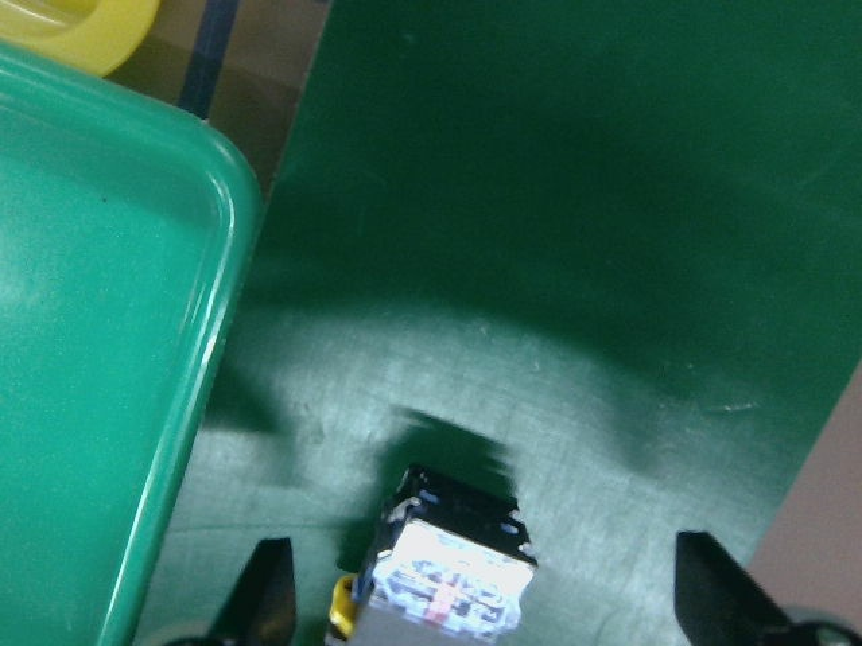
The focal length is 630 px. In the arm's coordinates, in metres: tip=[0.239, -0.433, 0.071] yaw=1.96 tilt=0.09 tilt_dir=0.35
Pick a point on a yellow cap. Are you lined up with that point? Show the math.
Yellow cap: pixel (88, 34)
Where the gripper would land: (479, 548)
Offset right in the image: about -0.104 m
Offset up in the image: about 0.134 m
Image right, in the arm's axes = (cos(yaw), sin(yaw)) = (cos(1.96), sin(1.96)) = (-0.379, 0.925)
Image up, in the arm's axes = (-sin(yaw), cos(yaw)) = (-0.925, -0.379)
Move = offset right * image right + offset up * image up = -0.104 * (-0.379, 0.925) + 0.134 * (-0.925, -0.379) = (-0.085, -0.147) m
New position = tip + move = (0.239, -0.433) + (-0.085, -0.147) = (0.154, -0.580) m
Distance to move = sqrt((-0.085)^2 + (-0.147)^2) = 0.170 m
Lined up (within 0.02 m)? 0.170 >= 0.02, so no
